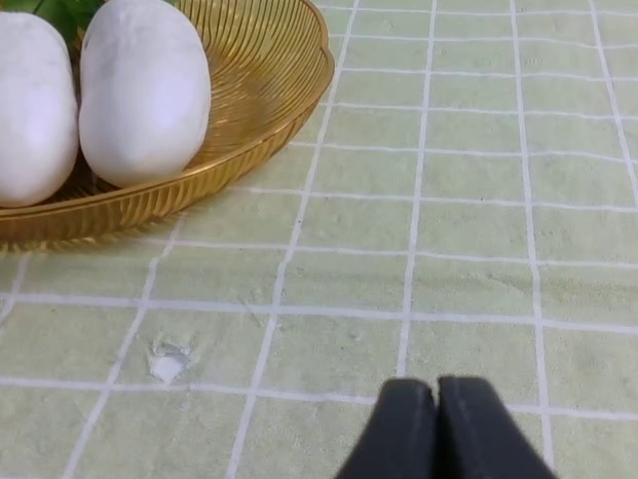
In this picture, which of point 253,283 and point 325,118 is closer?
point 253,283

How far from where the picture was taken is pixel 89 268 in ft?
1.20

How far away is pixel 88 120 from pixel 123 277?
2.70 inches

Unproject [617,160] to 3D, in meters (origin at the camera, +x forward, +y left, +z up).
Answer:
(0.415, -0.137, 0.036)

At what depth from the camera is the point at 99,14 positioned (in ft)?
1.43

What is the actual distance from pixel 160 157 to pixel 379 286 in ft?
0.33

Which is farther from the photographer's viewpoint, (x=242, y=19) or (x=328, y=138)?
(x=242, y=19)

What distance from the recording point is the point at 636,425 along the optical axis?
29.3 cm

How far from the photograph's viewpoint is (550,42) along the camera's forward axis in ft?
1.69

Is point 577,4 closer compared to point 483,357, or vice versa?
point 483,357

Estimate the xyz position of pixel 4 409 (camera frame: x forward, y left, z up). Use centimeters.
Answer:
(31.2, 10.0, -5.4)

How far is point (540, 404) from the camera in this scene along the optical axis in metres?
0.30

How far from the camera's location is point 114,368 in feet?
1.06

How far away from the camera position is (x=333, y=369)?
0.32m

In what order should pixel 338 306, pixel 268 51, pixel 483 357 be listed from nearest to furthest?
pixel 483 357 < pixel 338 306 < pixel 268 51

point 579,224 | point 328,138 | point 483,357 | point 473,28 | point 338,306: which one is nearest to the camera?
point 483,357

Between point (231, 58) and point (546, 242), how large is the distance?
8.13 inches

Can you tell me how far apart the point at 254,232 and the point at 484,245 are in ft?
0.31

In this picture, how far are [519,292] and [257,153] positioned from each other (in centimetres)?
12.1

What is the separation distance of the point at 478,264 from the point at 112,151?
0.491 feet

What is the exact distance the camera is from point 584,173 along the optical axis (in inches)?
16.09

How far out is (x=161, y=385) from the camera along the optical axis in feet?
1.04

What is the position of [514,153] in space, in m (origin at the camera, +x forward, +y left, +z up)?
(0.424, -0.090, 0.040)
